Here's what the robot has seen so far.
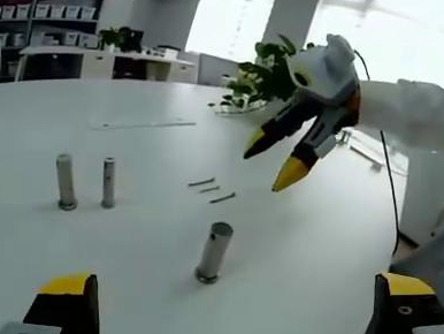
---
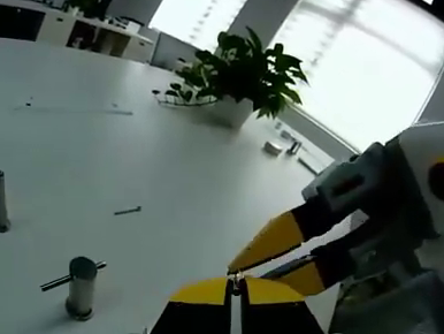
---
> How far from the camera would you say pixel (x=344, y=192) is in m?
0.14 m.
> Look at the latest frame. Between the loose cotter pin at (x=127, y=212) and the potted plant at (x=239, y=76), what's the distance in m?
0.66 m.
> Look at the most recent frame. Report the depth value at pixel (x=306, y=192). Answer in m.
0.14 m.
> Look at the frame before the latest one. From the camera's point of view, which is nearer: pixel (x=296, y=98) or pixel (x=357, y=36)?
Pixel (x=296, y=98).
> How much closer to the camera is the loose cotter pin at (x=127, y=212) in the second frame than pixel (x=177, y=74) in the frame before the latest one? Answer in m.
2.96 m.
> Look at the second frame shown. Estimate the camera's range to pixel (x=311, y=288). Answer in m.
0.12 m.
